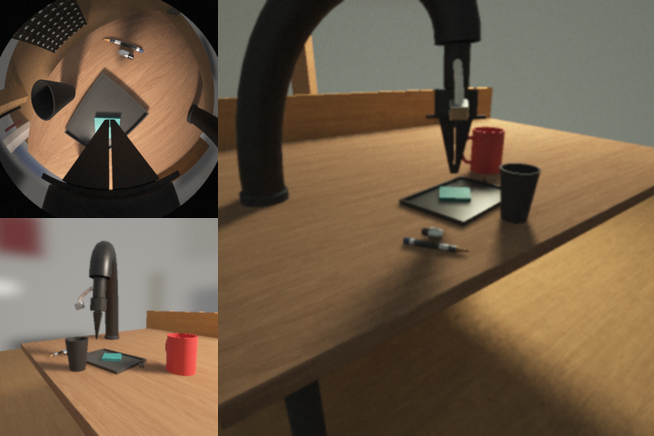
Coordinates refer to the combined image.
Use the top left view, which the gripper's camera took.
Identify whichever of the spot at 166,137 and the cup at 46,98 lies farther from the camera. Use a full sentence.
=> For the spot at 166,137 versus the cup at 46,98, the deeper object is the spot at 166,137.
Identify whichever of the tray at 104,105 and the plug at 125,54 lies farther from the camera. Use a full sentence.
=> For the tray at 104,105 versus the plug at 125,54, the deeper object is the tray.
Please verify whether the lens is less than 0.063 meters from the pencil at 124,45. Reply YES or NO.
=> NO
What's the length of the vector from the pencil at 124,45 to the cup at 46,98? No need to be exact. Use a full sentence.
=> The distance separating the pencil at 124,45 and the cup at 46,98 is roughly 0.22 meters.
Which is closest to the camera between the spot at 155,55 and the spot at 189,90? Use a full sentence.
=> Between the spot at 155,55 and the spot at 189,90, the one more in the foreground is the spot at 155,55.
